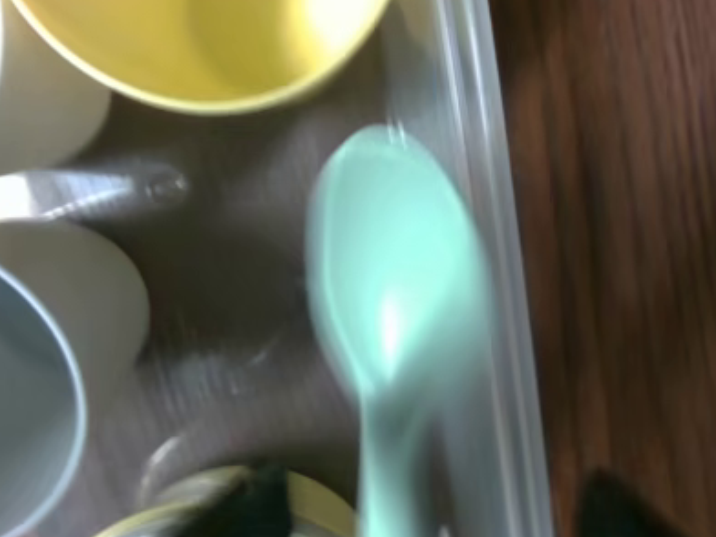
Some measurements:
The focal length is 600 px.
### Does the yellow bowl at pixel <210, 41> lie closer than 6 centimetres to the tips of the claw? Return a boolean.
false

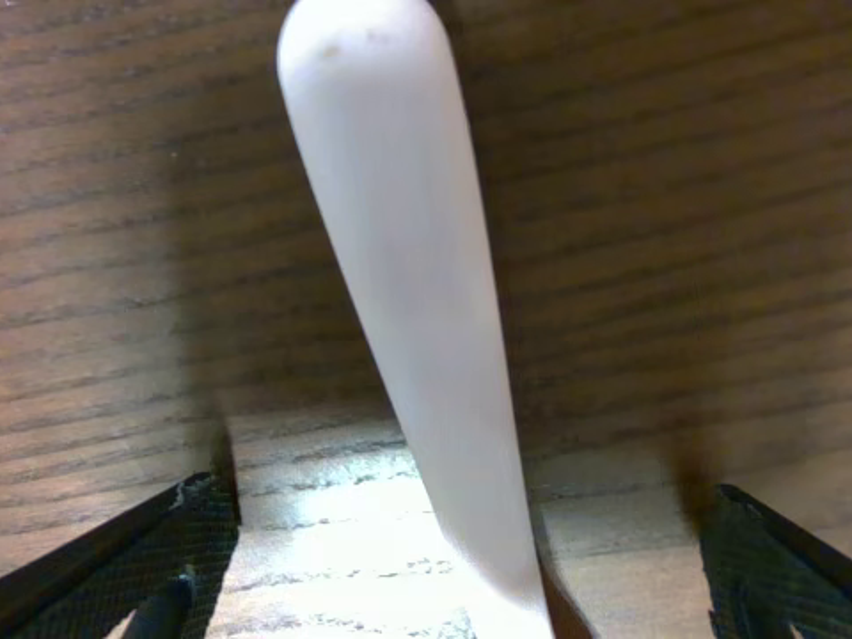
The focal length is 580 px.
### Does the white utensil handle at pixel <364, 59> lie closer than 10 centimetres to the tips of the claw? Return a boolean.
true

